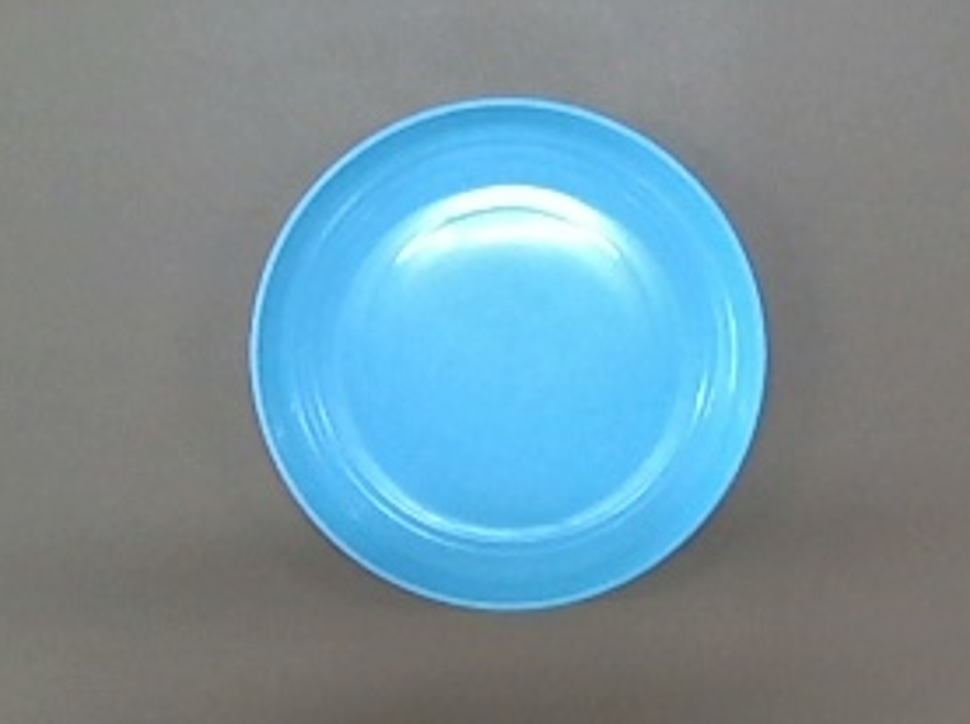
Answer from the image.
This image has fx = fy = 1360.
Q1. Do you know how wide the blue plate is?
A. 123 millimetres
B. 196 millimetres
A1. B

